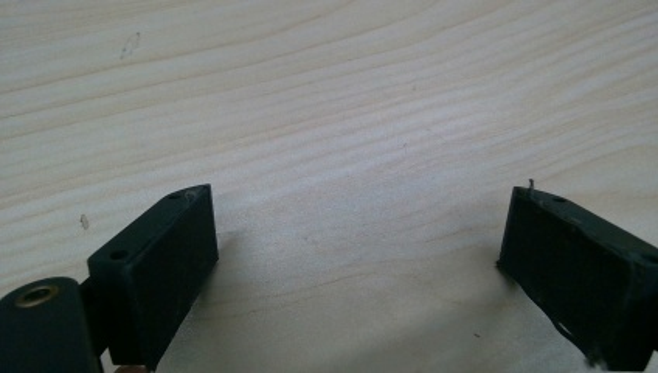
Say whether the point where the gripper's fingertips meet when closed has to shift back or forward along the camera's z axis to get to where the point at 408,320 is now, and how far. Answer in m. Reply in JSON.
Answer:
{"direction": "back", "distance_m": 0.018}

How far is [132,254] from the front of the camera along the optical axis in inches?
2.42

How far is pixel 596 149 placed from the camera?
0.397ft

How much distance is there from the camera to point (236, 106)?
132 millimetres

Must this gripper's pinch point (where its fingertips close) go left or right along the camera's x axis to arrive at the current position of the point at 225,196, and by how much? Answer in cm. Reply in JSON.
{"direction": "left", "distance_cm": 4.5}

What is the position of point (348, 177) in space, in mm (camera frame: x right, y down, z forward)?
(7, -3, 117)

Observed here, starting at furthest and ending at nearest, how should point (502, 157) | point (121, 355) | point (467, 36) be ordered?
1. point (467, 36)
2. point (502, 157)
3. point (121, 355)

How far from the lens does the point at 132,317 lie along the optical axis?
61mm

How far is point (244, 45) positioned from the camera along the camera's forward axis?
148mm

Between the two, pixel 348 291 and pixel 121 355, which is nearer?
pixel 121 355

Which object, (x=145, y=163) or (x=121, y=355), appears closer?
(x=121, y=355)

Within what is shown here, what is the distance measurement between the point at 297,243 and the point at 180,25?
119 millimetres

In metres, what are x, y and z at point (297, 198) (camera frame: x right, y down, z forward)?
(-0.011, 0.004, 0.113)

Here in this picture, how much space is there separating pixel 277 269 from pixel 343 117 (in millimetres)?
62

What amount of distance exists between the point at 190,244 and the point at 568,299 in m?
0.08

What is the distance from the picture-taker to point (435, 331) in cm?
9.4

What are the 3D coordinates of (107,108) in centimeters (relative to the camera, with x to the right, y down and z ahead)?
(-8.8, -3.1, 13.2)

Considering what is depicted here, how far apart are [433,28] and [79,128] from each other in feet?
0.50

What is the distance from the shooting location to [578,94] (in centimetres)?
13.3

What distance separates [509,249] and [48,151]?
0.16 m

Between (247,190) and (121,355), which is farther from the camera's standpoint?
(247,190)

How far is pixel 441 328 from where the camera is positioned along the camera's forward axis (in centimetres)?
9.5

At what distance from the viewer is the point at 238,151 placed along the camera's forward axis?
0.401 ft

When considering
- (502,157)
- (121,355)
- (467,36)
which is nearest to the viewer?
(121,355)

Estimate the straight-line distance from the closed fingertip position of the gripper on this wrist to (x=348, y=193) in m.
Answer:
0.006

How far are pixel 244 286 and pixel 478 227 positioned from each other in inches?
2.97

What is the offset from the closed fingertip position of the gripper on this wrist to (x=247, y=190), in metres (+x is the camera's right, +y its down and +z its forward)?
(-0.037, -0.006, 0.001)
